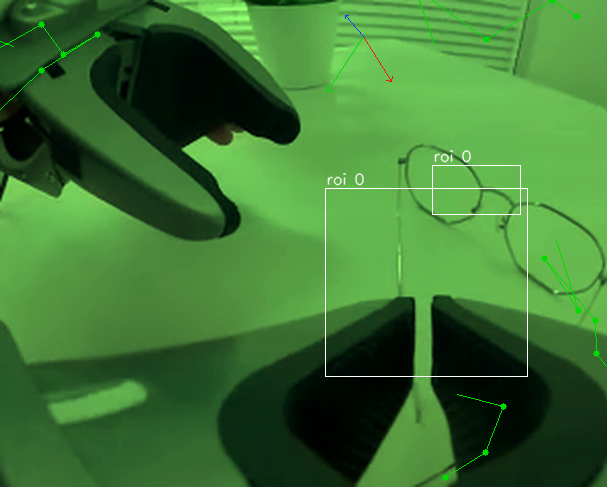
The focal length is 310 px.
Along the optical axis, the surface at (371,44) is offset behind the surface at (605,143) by 26.8 centimetres.
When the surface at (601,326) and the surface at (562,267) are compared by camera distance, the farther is the surface at (562,267).
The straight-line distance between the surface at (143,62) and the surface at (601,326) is 27.5 centimetres.
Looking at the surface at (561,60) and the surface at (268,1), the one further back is the surface at (561,60).
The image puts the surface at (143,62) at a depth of 14.9 centimetres.
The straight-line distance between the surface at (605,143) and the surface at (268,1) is 38.3 centimetres.
